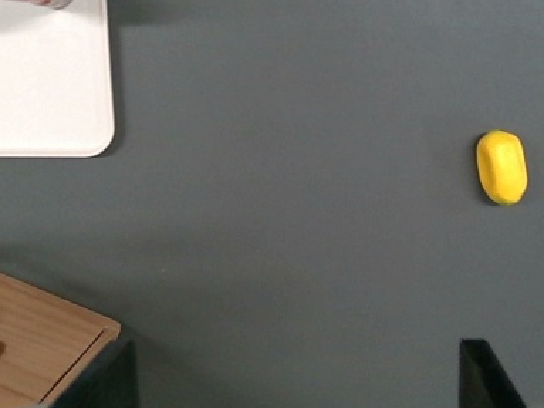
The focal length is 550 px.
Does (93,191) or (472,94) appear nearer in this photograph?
(472,94)

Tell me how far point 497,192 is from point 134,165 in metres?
0.397

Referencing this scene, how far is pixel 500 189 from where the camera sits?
0.554 meters

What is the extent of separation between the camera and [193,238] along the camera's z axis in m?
0.641

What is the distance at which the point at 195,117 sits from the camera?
60.6cm

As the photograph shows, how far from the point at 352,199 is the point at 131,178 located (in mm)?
249

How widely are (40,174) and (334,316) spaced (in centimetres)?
37.1

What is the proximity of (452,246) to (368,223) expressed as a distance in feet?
0.330

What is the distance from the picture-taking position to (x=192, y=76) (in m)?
0.595

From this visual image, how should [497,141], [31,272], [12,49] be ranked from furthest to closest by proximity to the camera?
[31,272] > [12,49] > [497,141]

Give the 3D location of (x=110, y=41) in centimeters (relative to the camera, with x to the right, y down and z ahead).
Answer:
(-17.3, -17.5, 59.4)

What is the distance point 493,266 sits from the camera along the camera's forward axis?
61.9 cm

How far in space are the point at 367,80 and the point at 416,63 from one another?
0.186ft

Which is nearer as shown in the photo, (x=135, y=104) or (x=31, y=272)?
(x=135, y=104)

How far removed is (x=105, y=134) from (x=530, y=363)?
0.563 m

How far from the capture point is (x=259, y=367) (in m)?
0.675

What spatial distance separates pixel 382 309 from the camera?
25.32 inches

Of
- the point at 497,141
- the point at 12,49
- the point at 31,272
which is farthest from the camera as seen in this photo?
the point at 31,272

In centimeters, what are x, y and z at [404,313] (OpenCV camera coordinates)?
(15.6, 12.8, 64.2)

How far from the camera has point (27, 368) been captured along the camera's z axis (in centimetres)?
55.2

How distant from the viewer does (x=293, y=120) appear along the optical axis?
59.7 centimetres

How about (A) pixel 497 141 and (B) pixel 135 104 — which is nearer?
(A) pixel 497 141

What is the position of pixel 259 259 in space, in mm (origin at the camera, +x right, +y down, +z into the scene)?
(-13, 63, 641)
